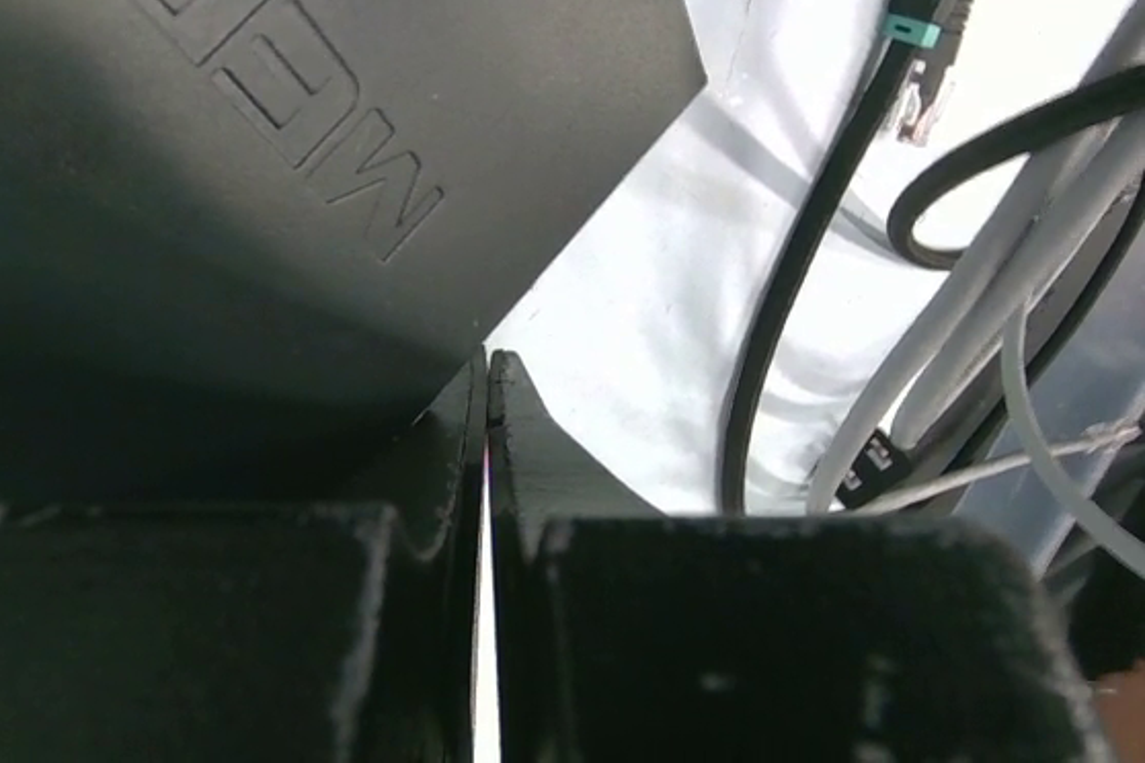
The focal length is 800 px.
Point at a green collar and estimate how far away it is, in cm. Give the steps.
Pixel: (920, 27)
Endpoints: (883, 26), (939, 37)
Apparent size = √((939 - 883)² + (37 - 26)²) = 57 px
Actual size ≈ 1.3 cm
Distance from the camera = focal length · actual size / apparent size = 800 · 1.3 / 57 = 18.2 cm
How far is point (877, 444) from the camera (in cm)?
28.0
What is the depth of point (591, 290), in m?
0.170
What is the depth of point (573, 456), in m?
0.097
